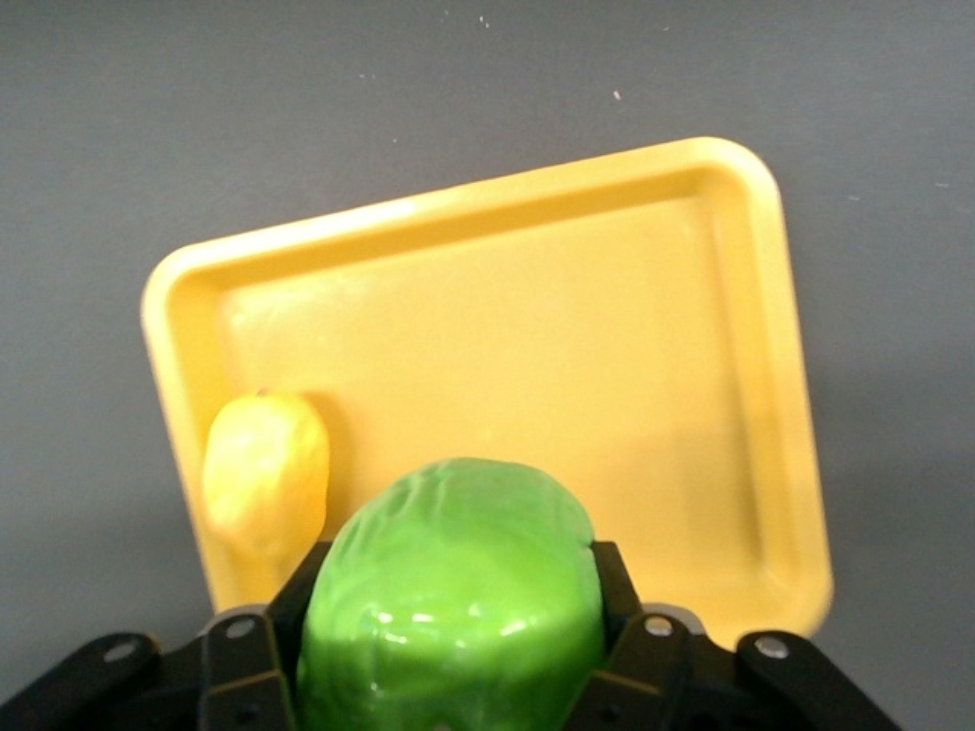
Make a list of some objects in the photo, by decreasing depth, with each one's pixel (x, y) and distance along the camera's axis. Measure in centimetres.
yellow tray: [622, 328]; 31.7 cm
yellow lemon: [265, 472]; 28.4 cm

